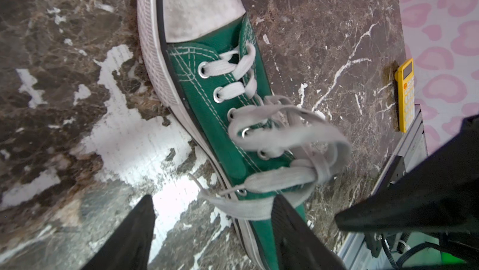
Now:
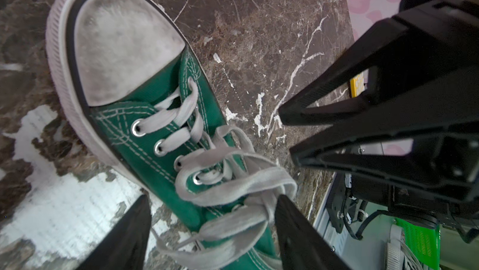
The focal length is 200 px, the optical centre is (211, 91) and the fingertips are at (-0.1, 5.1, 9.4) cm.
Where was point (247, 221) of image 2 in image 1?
[294, 179]
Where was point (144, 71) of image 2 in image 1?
[213, 21]
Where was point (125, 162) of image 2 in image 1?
[187, 101]
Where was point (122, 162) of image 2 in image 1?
[184, 101]
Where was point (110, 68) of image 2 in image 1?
[188, 11]
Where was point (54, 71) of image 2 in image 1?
[142, 9]
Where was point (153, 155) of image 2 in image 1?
[212, 99]
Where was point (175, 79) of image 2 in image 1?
[236, 39]
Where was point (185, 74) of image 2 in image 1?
[245, 35]
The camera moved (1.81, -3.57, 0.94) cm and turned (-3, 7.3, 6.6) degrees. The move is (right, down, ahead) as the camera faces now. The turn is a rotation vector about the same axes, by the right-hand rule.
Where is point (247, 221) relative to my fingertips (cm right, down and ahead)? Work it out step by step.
Match in image 1: (294, 179)
Lens distortion: small
Without the rotation = (294, 179) rotated by (3, -7.3, -6.6) degrees = (272, 155)
Disparity in y = 155 - 221 = -66 px
Pixels from centre = 155 - 91 = 64 px
Depth = (focal length × move down - pixels from centre × move ahead) / disparity = (200 × (-3.57) - 64 × 0.94) / (-66) = (-714 - 60.16) / (-66) = -774.16 / (-66) = 11.7 cm
Right of the camera ≈ 2.1 cm
Down from the camera ≈ 7.1 cm
From the fingertips = (right, down, depth) - fingertips = (2.1, 7.1, 11.7) - (-0.1, 5.1, 9.4) = (2.2, 2.0, 2.3) cm
Between the fingers? no
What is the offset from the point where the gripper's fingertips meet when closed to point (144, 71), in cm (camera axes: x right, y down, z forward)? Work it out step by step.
Match in image 1: (213, 21)
Lens distortion: small
Without the rotation = (213, 21) rotated by (3, -7.3, -6.6) degrees = (178, 10)
Disparity in y = 10 - 71 = -61 px
Pixels from centre = 10 - 91 = -81 px
Depth = (focal length × move down - pixels from centre × move ahead) / disparity = (200 × (-3.57) - (-81) × 0.94) / (-61) = (-714 - (-76.14)) / (-61) = -637.86 / (-61) = 10.5 cm
Right of the camera = (x - centre x) × depth / focal length = (144 - 211) × 10.5 / 200 = -3.5 cm
Down from the camera = (y - centre y) × depth / focal length = (71 - 91) × 10.5 / 200 = -1.1 cm
From the fingertips = (right, down, depth) - fingertips = (-3.5, -1.1, 10.5) - (-0.1, 5.1, 9.4) = (-3.4, -6.2, 1.1) cm
Between the fingers? no
